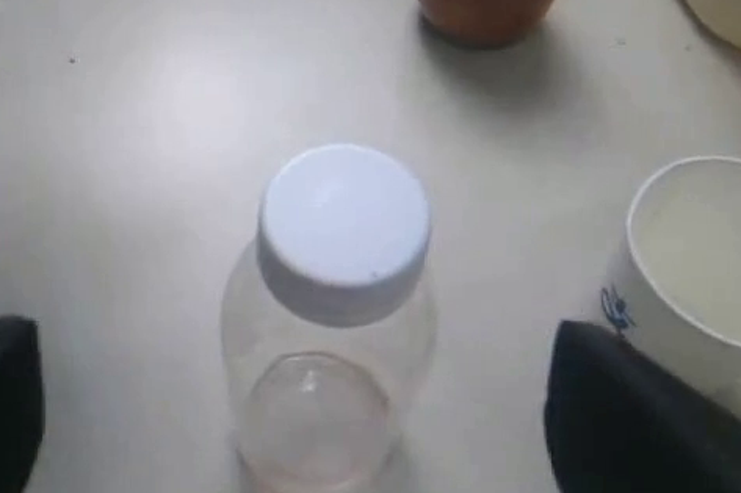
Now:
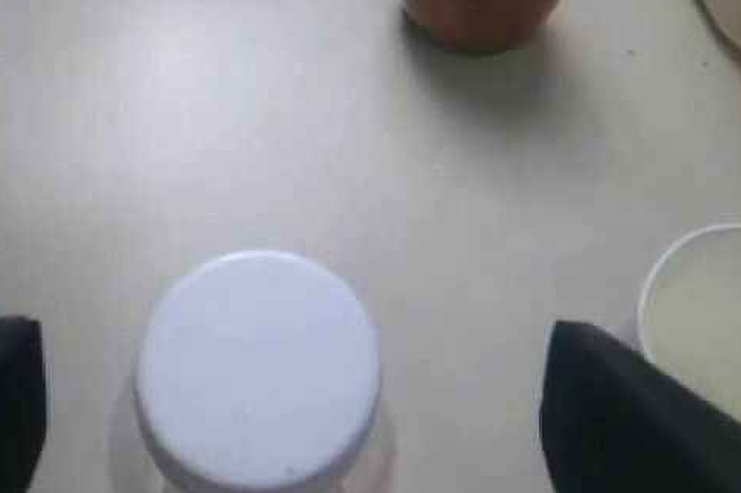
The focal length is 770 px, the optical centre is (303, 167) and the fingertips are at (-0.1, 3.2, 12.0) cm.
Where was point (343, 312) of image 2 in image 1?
[403, 185]
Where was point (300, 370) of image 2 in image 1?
[372, 222]
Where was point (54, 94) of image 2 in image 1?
[122, 97]
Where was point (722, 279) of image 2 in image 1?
[702, 208]
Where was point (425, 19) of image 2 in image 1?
[440, 20]
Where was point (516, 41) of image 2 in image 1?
[519, 35]
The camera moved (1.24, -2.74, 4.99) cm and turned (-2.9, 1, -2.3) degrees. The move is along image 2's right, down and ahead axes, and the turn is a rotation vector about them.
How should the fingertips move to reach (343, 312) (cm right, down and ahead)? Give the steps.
In image 1: (403, 185)
Lens distortion: small
With the camera's turn undone = (403, 185) rotated by (2.9, -1, 2.3) degrees = (389, 150)
Disparity in y = 150 - 312 = -162 px
Pixels from centre = 150 - 167 = -17 px
Depth = (focal length · move down - pixels from centre · move ahead) / disparity = (770 · (-2.74) - (-17) · 4.99) / (-162) = (-2109.8 - (-84.83)) / (-162) = -2024.97 / (-162) = 12.5 cm
Right of the camera = (x - centre x) · depth / focal length = (343 - 303) · 12.5 / 770 = 0.6 cm
Down from the camera = (y - centre y) · depth / focal length = (312 - 167) · 12.5 / 770 = 2.4 cm
From the fingertips = (right, down, depth) - fingertips = (0.6, 2.4, 12.5) - (-0.1, 3.2, 12.0) = (0.7, -0.8, 0.5) cm
Would closing now pinch that exact spot? maybe
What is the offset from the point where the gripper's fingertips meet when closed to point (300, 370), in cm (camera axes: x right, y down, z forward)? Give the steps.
In image 1: (372, 222)
Lens distortion: small
With the camera's turn undone = (372, 222) rotated by (2.9, -1, 2.3) degrees = (357, 185)
Disparity in y = 185 - 370 = -185 px
Pixels from centre = 185 - 167 = 18 px
Depth = (focal length · move down - pixels from centre · move ahead) / disparity = (770 · (-2.74) - 18 · 4.99) / (-185) = (-2109.8 - 89.82) / (-185) = -2199.62 / (-185) = 11.9 cm
Right of the camera = (x - centre x) · depth / focal length = (300 - 303) · 11.9 / 770 = 0.0 cm
Down from the camera = (y - centre y) · depth / focal length = (370 - 167) · 11.9 / 770 = 3.1 cm
From the fingertips = (right, down, depth) - fingertips = (0.0, 3.1, 11.9) - (-0.1, 3.2, 12.0) = (0.1, -0.1, -0.1) cm
Would closing now pinch that exact spot? yes
